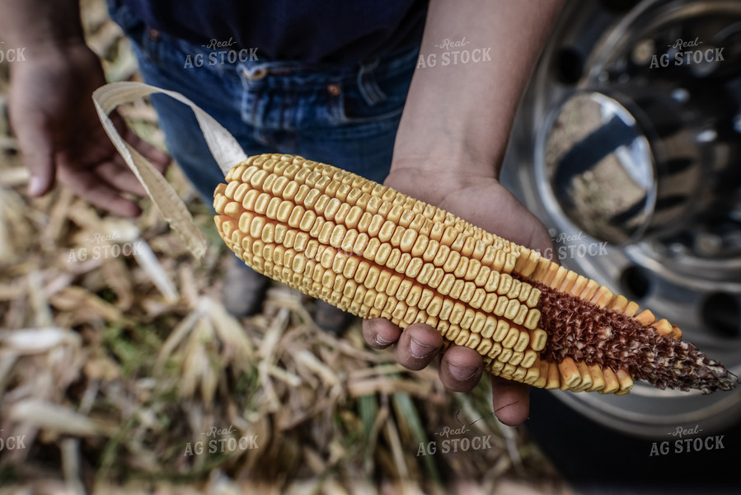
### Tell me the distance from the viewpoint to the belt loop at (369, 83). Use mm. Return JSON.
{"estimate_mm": 618}

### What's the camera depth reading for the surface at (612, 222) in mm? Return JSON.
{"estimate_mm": 836}

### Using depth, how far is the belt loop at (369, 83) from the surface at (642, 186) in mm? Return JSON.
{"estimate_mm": 485}

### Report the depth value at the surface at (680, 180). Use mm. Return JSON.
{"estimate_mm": 799}

